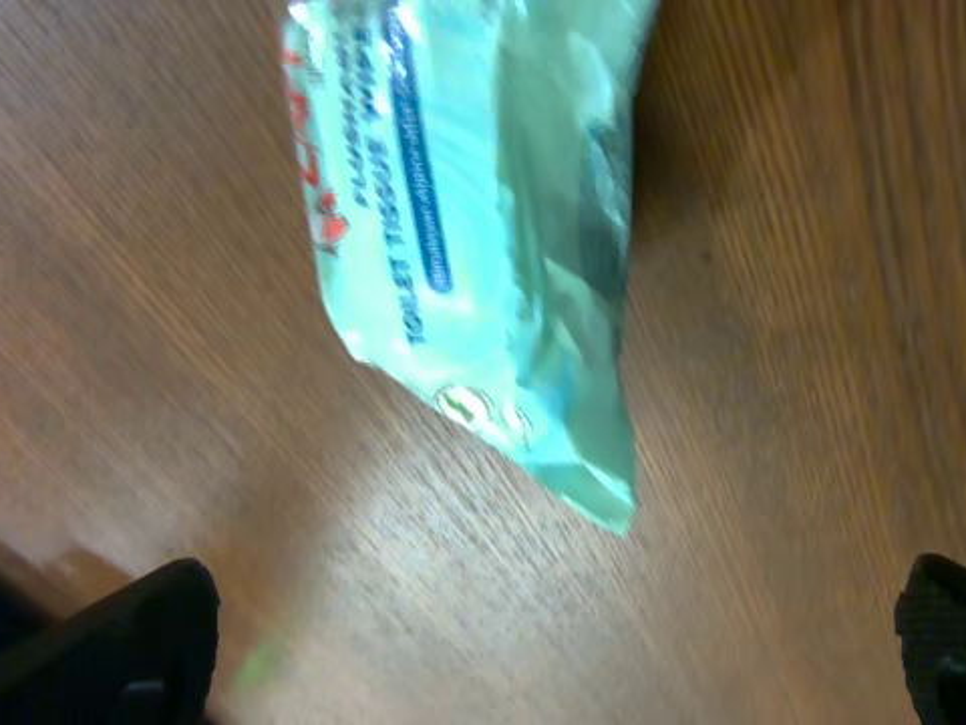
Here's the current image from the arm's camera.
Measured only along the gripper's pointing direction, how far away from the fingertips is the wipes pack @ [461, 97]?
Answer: 4.0cm in the pointing direction.
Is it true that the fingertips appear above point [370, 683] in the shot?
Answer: Yes.
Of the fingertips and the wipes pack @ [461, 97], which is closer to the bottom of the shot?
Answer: The fingertips are closer to the bottom edge than the wipes pack @ [461, 97].
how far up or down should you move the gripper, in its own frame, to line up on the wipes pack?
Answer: 6.5cm up in the tool frame.
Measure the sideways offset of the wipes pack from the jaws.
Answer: Something like 1.8cm left.
